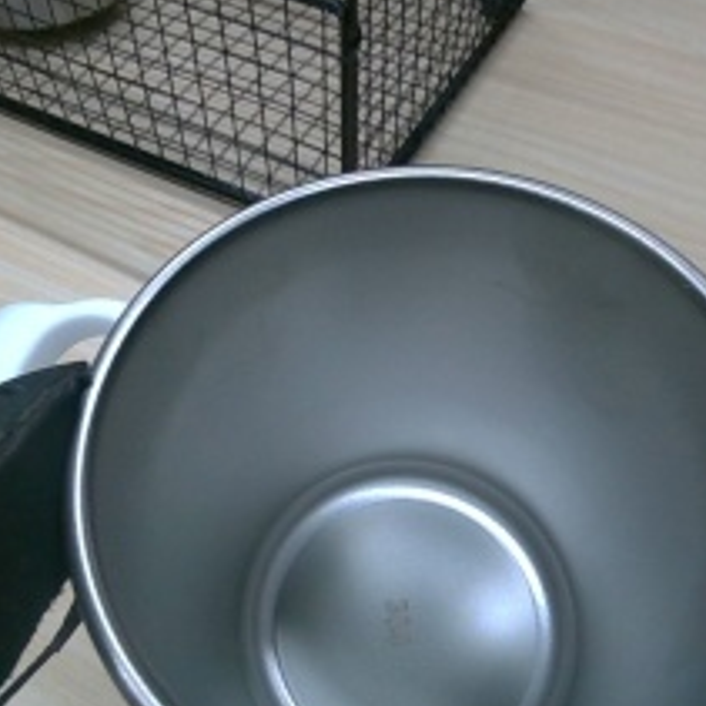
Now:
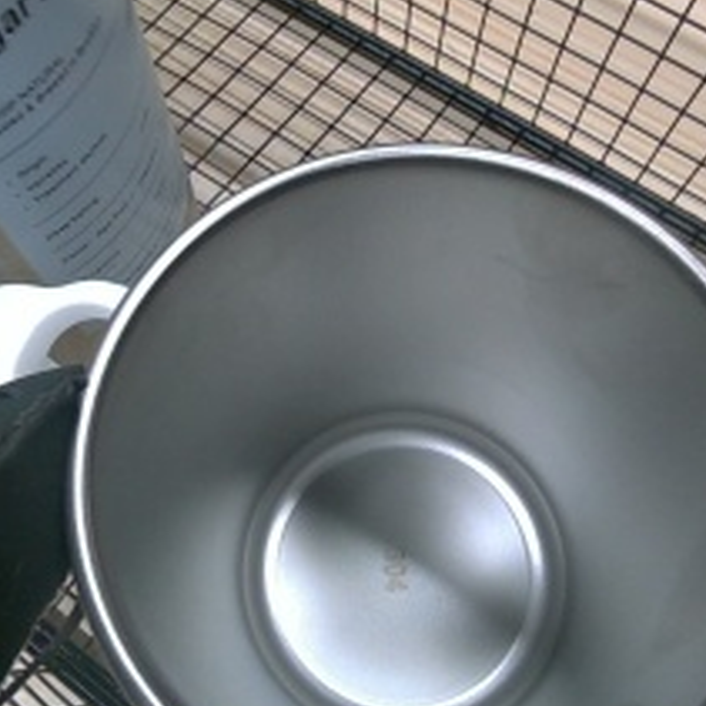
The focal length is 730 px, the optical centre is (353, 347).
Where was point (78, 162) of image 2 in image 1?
out of view
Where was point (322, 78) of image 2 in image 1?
out of view
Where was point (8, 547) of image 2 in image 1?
on the gripper
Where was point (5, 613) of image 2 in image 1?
on the gripper
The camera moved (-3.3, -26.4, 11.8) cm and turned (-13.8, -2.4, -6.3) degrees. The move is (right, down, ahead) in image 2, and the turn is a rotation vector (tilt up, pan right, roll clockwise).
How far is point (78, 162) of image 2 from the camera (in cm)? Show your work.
Same point in image 1: out of view, so can't triangulate
Depth ≈ 13.0 cm
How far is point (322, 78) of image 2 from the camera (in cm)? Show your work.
Same point in image 1: out of view, so can't triangulate
Depth ≈ 25.0 cm
